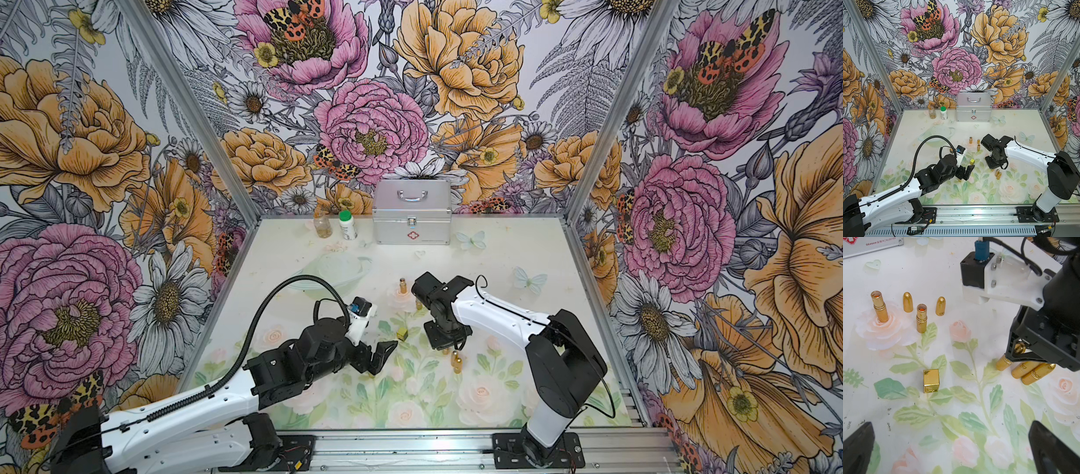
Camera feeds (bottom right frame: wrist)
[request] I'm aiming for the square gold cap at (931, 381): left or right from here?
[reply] Left.
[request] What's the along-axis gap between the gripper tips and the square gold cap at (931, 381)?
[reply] ~12 cm.
